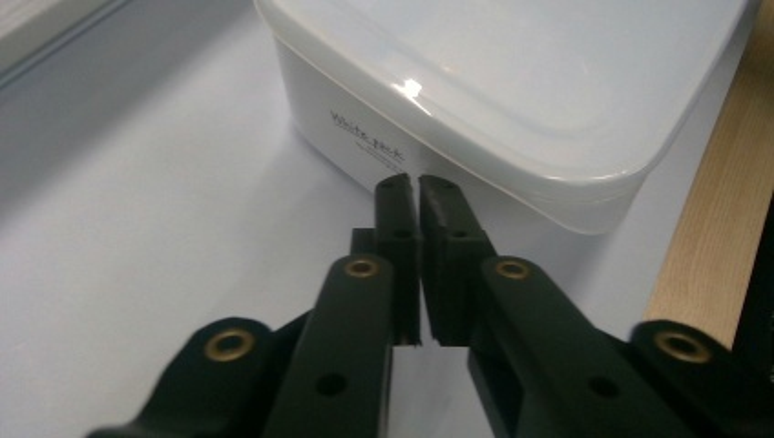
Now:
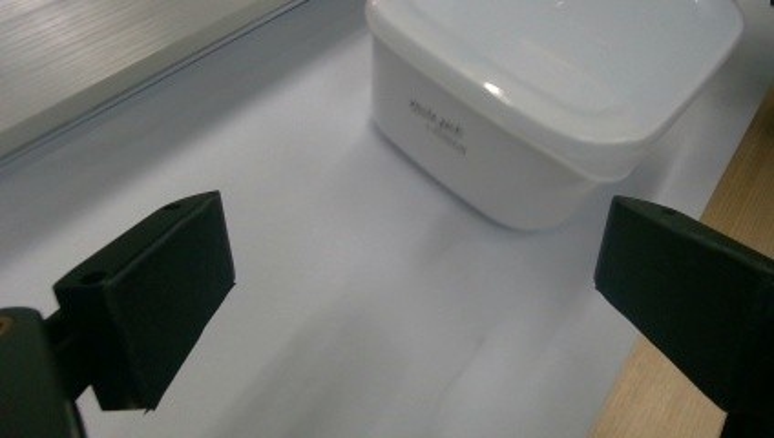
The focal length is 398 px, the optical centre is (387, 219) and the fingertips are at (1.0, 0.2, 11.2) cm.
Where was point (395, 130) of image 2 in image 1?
[321, 141]
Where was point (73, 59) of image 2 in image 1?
out of view
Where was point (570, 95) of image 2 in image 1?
[535, 110]
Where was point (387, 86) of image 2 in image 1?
[301, 91]
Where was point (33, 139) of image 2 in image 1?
out of view
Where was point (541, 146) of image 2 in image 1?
[500, 185]
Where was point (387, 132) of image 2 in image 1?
[313, 142]
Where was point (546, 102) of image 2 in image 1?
[504, 124]
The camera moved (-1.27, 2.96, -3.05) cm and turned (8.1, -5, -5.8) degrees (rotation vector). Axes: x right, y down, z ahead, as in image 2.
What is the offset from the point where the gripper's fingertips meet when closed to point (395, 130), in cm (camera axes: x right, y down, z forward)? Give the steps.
Match in image 1: (321, 141)
Lens distortion: small
With the camera's turn undone = (321, 141) rotated by (-8.1, 5, 5.8) degrees = (362, 194)
Disparity in y = 194 − 130 = 64 px
Pixels from centre = 194 − 219 = -25 px
Depth = (focal length × move down − pixels from centre × move ahead) / disparity = (398 × 2.96 − (-25) × (-3.05)) / 64 = (1178.08 − 76.25) / 64 = 1101.83 / 64 = 17.2 cm
Right of the camera = (x − centre x) × depth / focal length = (395 − 387) × 17.2 / 398 = 0.3 cm
Down from the camera = (y − centre y) × depth / focal length = (130 − 219) × 17.2 / 398 = -3.8 cm
From the fingertips = (right, down, depth) − fingertips = (0.3, -3.8, 17.2) − (1.0, 0.2, 11.2) = (-0.7, -4.0, 6.0) cm
Between the fingers? no
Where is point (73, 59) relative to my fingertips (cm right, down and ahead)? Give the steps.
Match in image 1: out of view, so can't triangulate
Depth by eye ≈ 17.9 cm
Right of the camera ≈ -14.3 cm
Down from the camera ≈ -7.3 cm
From the fingertips = (right, down, depth) − fingertips = (-14.3, -7.3, 17.9) − (1.0, 0.2, 11.2) = (-15.3, -7.5, 6.7) cm
Between the fingers? no
